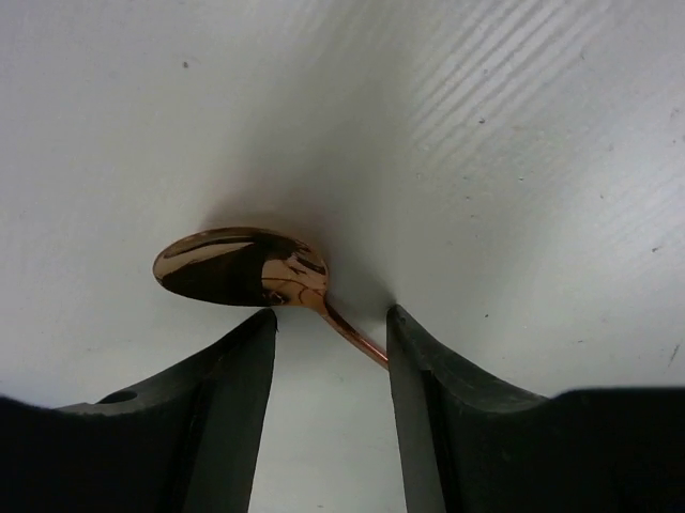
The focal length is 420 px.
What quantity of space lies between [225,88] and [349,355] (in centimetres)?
10.6

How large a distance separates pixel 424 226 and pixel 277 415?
11.6cm

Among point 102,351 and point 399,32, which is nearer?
point 399,32

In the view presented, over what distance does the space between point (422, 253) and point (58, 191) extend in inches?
4.21

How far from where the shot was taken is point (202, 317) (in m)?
0.150

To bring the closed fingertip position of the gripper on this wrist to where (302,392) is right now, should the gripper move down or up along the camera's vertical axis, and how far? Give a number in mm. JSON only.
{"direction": "down", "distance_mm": 38}

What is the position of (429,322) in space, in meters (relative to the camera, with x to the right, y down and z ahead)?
(0.031, 0.023, 0.153)

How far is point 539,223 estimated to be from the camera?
12.7 centimetres

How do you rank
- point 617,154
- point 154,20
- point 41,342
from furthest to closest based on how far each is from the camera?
point 41,342, point 617,154, point 154,20

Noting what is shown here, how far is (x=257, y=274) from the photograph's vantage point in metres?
0.120

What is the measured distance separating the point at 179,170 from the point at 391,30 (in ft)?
0.211

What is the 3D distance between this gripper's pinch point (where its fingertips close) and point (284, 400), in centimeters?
5.8

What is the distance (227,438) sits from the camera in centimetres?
9.1

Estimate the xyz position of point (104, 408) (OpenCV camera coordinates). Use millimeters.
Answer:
(-36, 22, 62)

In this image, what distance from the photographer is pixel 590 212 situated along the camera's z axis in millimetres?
124

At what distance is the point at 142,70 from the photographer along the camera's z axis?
0.097m

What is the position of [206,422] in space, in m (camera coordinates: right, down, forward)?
(-0.025, 0.030, 0.077)

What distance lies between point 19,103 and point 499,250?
13.6cm

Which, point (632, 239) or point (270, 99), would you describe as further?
point (632, 239)

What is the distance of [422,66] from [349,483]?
22.1cm

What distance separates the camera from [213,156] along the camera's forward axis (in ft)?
0.364

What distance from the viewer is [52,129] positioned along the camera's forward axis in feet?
0.347

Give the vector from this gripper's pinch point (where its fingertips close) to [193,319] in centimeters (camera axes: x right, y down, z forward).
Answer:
(-4.9, 0.2, 0.1)

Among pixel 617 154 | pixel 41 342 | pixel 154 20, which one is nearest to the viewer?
pixel 154 20

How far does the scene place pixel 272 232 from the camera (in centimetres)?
12.3

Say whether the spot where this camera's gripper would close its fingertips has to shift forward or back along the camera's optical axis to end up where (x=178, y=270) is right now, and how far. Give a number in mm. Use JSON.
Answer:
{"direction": "back", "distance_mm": 30}
